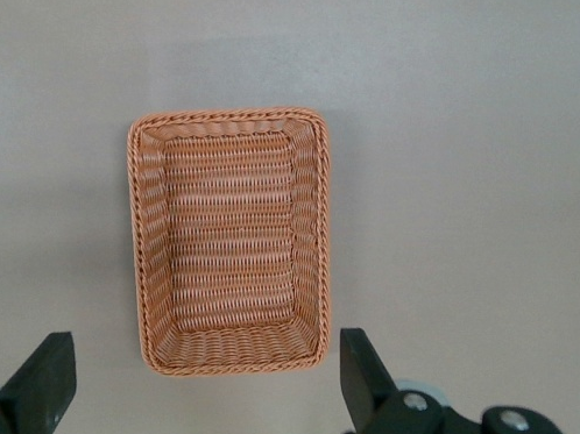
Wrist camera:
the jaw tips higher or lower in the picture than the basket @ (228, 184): lower
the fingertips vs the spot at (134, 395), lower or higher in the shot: higher
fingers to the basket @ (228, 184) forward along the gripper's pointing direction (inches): 17
